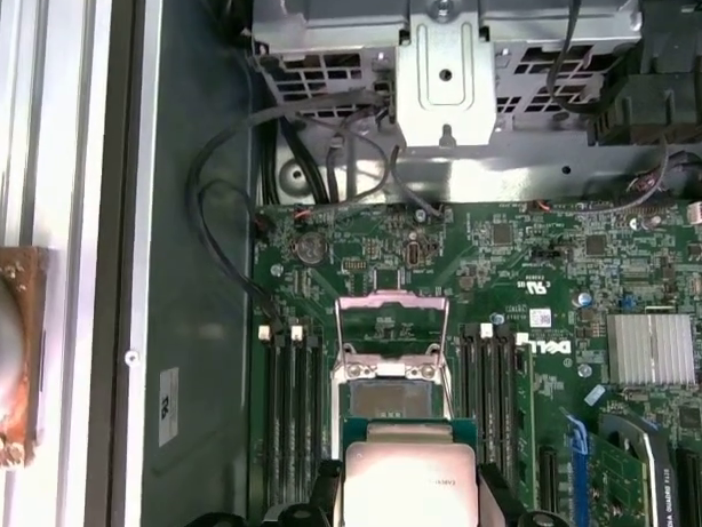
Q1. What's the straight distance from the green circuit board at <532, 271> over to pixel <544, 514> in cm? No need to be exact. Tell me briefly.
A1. ~20 cm

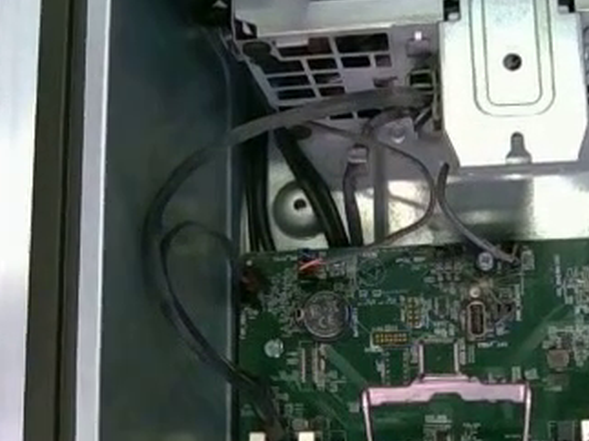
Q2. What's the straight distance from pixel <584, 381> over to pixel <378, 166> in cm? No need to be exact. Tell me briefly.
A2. ~14 cm

